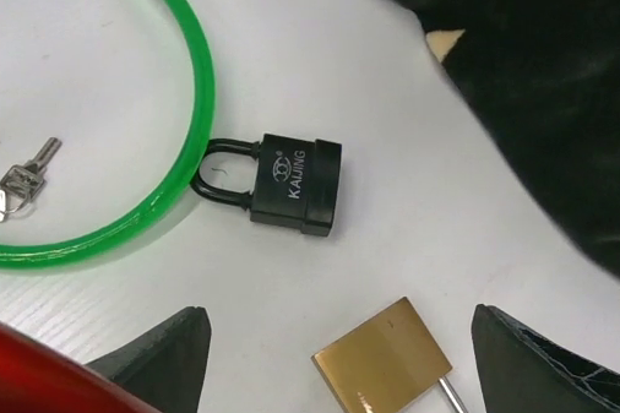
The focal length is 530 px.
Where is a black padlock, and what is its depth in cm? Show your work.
Position in the image: (293, 196)
Endpoints: (259, 222), (272, 135)
Span in the image = √((272 - 259)² + (222 - 135)²) = 88 px
Physical span ≈ 5.3 cm
Depth = focal length × physical span / span in the image = 530 × 5.3 / 88 = 31.9 cm
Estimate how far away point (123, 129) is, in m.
0.313
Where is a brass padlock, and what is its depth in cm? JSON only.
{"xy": [382, 364], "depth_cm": 29.4}
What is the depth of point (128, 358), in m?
0.103
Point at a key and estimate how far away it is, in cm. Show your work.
Position in the image: (22, 181)
Endpoints: (13, 193), (59, 141)
Span in the image = √((59 - 13)² + (193 - 141)²) = 69 px
Physical span ≈ 3.9 cm
Depth = focal length × physical span / span in the image = 530 × 3.9 / 69 = 30.0 cm
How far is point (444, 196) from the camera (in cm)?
35.8
